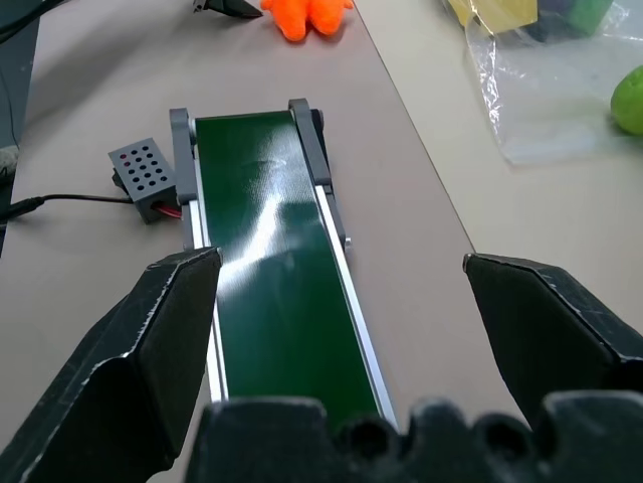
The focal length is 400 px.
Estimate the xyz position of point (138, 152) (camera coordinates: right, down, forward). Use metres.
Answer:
(-0.139, -0.069, 0.309)

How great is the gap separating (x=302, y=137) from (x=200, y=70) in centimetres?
18.9

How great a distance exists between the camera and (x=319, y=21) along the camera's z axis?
43.7 cm

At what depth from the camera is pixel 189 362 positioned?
75 mm

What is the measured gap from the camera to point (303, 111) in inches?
12.48

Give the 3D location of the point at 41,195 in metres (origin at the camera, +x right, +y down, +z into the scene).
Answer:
(-0.225, -0.037, 0.322)

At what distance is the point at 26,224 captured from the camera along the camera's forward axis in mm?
307

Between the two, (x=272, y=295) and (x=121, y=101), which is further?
(x=121, y=101)

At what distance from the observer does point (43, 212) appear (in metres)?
0.314

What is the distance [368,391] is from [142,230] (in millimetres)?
219

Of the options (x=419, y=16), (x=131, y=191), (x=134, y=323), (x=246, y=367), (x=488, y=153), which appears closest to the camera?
(x=134, y=323)

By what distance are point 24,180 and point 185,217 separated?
0.574 ft

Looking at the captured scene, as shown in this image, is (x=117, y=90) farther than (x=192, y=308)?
Yes

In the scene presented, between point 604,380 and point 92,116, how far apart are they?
431 mm

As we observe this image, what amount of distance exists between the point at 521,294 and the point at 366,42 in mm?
464

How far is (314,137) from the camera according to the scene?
1.002 feet

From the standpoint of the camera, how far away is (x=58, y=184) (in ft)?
1.083

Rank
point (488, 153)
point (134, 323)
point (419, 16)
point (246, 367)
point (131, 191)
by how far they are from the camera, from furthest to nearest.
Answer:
point (419, 16) > point (488, 153) > point (131, 191) > point (246, 367) > point (134, 323)

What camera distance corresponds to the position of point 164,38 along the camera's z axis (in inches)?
17.37

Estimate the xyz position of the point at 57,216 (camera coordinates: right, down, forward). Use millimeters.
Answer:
(-207, -19, 315)

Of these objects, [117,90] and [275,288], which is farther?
[117,90]

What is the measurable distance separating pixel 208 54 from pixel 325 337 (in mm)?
352

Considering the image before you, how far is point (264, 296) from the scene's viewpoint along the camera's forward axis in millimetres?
235
